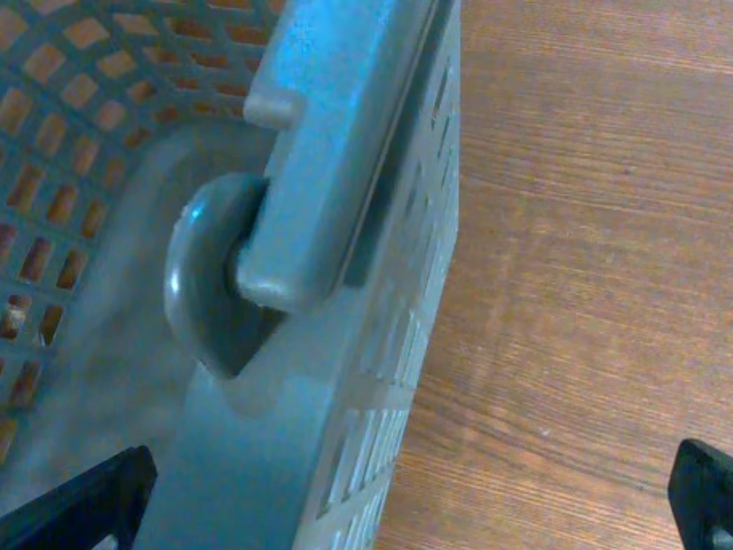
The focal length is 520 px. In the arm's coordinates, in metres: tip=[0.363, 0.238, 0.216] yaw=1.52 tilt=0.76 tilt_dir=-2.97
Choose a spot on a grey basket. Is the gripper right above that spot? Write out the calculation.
Grey basket: pixel (90, 103)
Going straight down, the gripper lands at: (495, 450)
Error right in the picture ≈ -0.235 m
Error up in the picture ≈ 0.203 m
Picture right, in the arm's axes = (cos(yaw), sin(yaw)) = (cos(1.52), sin(1.52)) = (0.051, 0.999)
Picture up, in the arm's axes = (-sin(yaw), cos(yaw)) = (-0.999, 0.051)
Move = error right · picture right + error up · picture up = -0.235 · (0.051, 0.999) + 0.203 · (-0.999, 0.051) = (-0.215, -0.224) m
Target = tip + move = (0.363, 0.238) + (-0.215, -0.224) = (0.148, 0.014) m
Length of the move = √((-0.215)² + (-0.224)²) = 0.310 m
Lined up (within 0.02 m)? 0.310 ≥ 0.02, so no
